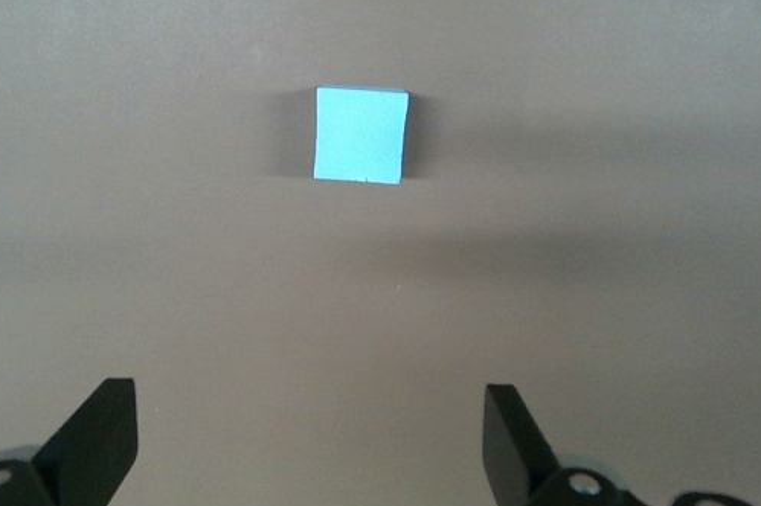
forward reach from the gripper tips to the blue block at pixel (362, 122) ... 23.0 cm
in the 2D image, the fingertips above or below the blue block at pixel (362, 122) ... Below
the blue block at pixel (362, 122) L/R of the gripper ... Right
